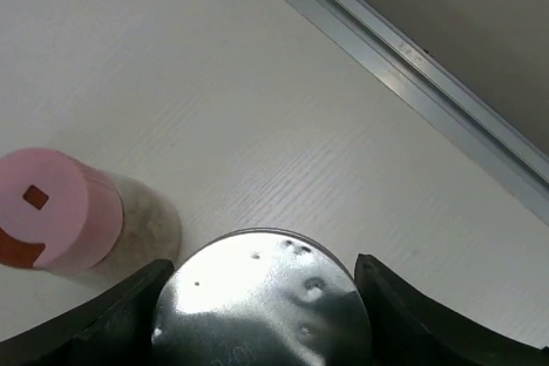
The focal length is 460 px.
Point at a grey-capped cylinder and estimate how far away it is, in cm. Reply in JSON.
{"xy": [261, 339], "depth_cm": 10.6}
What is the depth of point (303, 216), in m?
0.28
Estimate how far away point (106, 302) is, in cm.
10.5
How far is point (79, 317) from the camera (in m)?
0.10
